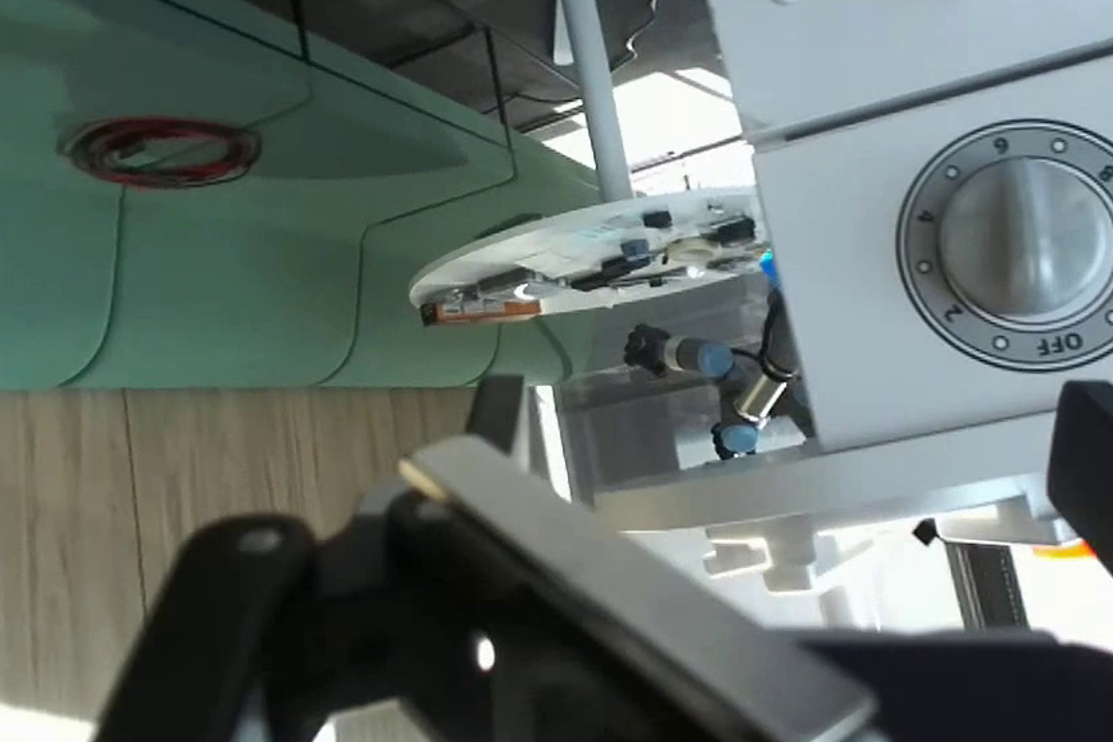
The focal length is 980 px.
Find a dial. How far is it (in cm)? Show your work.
Position in the image: (1035, 227)
Opposite edges: (1033, 121), (1033, 370)
Size in pixels = 370 − 121 = 249 px
Actual size ≈ 6.4 cm
Depth = focal length × actual size / size in pixels = 980 × 6.4 / 249 = 25.2 cm
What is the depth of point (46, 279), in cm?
183.3
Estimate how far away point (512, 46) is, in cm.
262.1
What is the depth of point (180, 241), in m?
2.083
